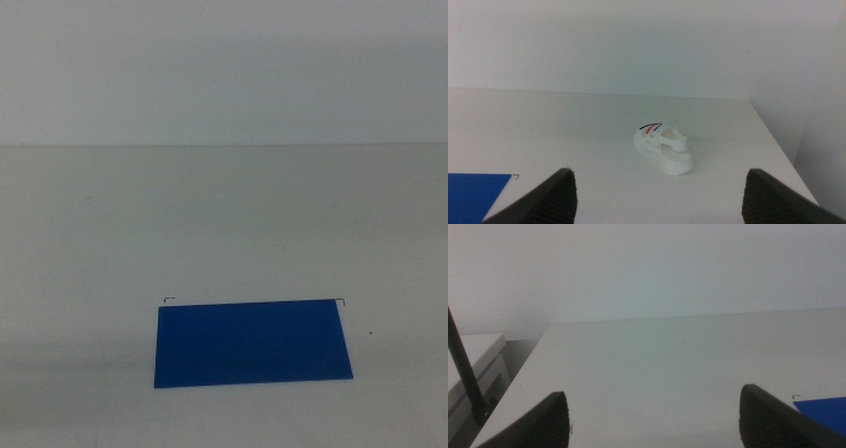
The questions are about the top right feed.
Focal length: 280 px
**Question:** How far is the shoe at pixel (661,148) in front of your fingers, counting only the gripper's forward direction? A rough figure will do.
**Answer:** 27 cm

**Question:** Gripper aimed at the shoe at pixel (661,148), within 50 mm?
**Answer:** no

